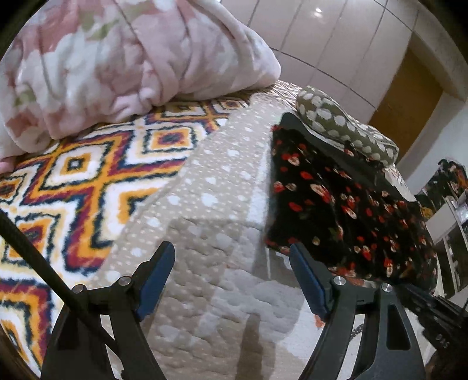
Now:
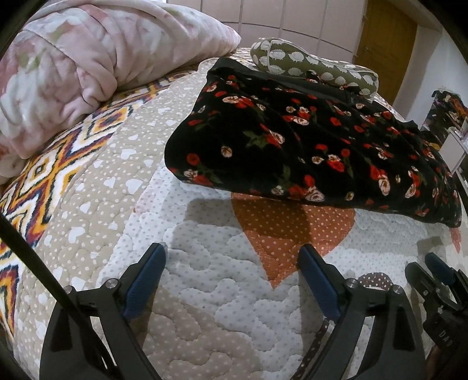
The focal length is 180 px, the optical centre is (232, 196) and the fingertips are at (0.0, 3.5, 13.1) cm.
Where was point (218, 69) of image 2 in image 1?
[292, 131]
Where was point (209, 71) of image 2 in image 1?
[280, 128]
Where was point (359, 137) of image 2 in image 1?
[381, 228]
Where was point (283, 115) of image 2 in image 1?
[341, 205]
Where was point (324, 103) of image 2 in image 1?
[364, 194]
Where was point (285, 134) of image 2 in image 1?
[343, 226]
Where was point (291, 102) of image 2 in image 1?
[344, 190]
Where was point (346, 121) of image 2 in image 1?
[375, 211]
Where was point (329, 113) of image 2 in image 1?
[367, 204]
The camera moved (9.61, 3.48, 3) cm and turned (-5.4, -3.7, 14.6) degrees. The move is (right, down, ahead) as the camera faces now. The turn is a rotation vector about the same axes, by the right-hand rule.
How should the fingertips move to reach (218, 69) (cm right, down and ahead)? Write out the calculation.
In image 1: (292, 131)
Lens distortion: too large to triangulate
Depth by eye ≈ 21.1 cm
Right of the camera ≈ -2.0 cm
Down from the camera ≈ -18.2 cm
Offset = (right, down, depth) − fingertips = (-2.0, -18.2, 21.1) − (0.0, 3.5, 13.1) = (-2.0, -21.7, 8.0) cm
Between the fingers? no
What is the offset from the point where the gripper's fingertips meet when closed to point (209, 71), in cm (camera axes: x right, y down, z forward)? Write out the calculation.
In image 1: (280, 128)
Lens distortion: too large to triangulate
Depth by eye ≈ 21.5 cm
Right of the camera ≈ -3.4 cm
Down from the camera ≈ -18.1 cm
Offset = (right, down, depth) − fingertips = (-3.4, -18.1, 21.5) − (0.0, 3.5, 13.1) = (-3.4, -21.6, 8.4) cm
Between the fingers? no
